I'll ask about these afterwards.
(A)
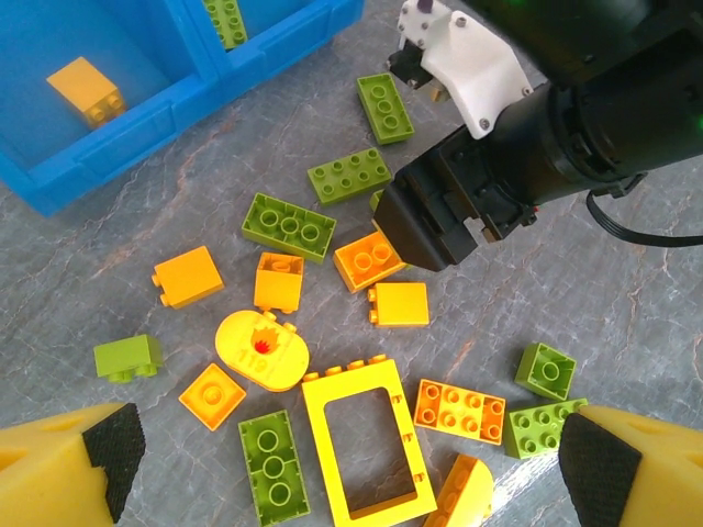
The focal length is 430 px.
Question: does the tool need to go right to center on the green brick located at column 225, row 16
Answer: No.

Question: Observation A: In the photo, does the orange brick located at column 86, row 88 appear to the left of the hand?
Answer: Yes.

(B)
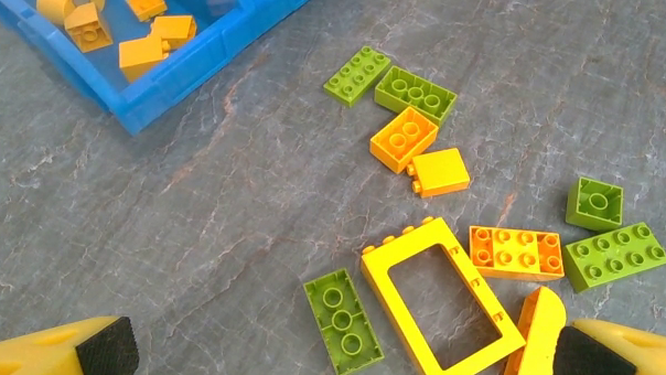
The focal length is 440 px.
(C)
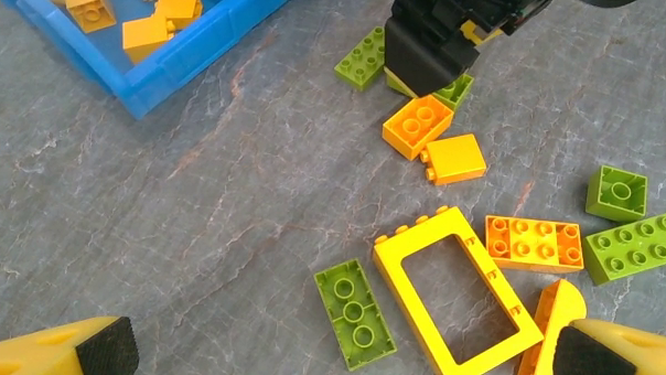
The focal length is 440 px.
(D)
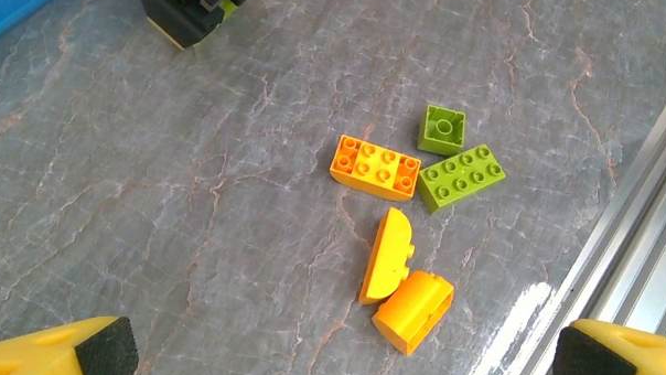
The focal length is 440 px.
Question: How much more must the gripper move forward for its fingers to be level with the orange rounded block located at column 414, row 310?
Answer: Roughly 138 millimetres.

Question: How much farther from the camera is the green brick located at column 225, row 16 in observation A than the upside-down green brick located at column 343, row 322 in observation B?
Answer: 92 millimetres.

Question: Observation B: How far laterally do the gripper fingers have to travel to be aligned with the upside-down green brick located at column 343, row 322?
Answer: Left 1 millimetre.

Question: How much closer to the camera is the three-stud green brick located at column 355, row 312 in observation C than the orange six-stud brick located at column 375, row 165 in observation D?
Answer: 43 millimetres.

